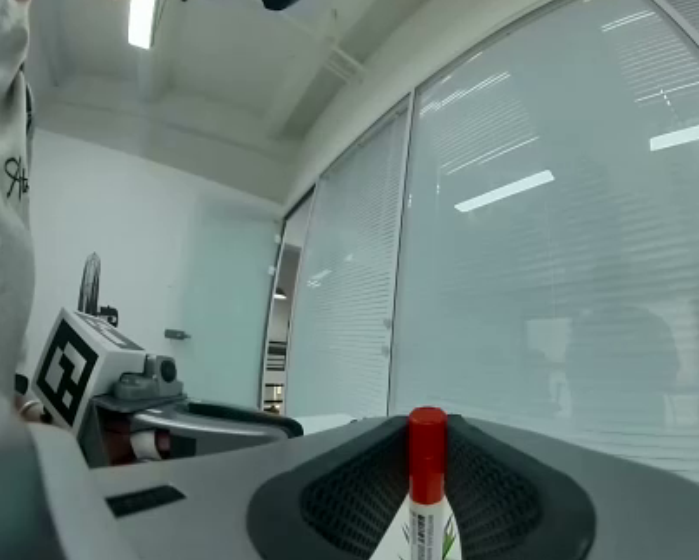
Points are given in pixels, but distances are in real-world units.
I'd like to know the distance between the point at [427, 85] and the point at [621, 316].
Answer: 128.7 cm
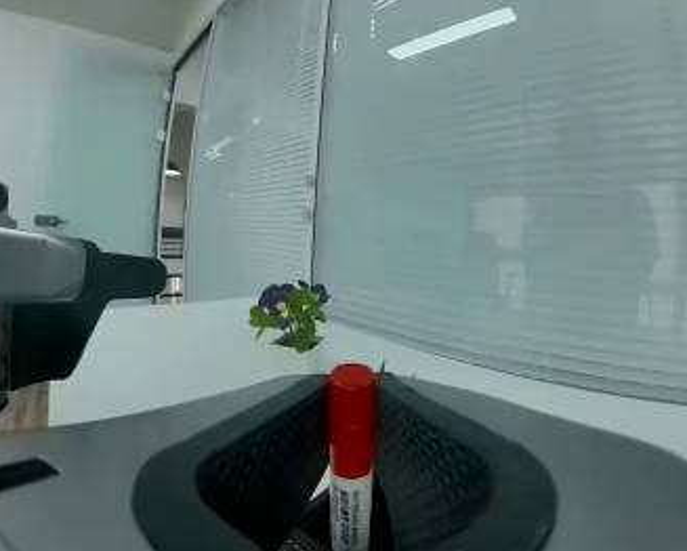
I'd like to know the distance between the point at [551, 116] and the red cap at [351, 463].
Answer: 57.7 cm
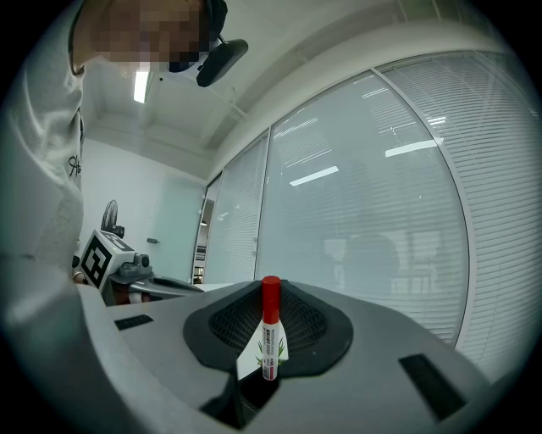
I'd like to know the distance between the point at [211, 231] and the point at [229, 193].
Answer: 58.4 cm
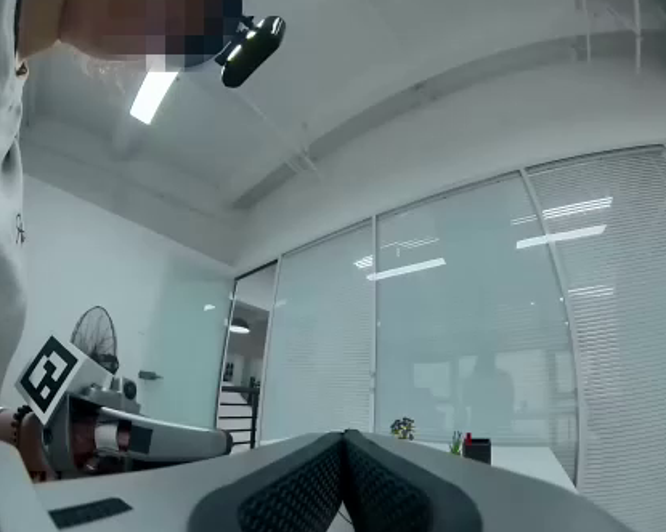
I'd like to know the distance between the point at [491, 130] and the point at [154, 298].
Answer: 333.2 cm
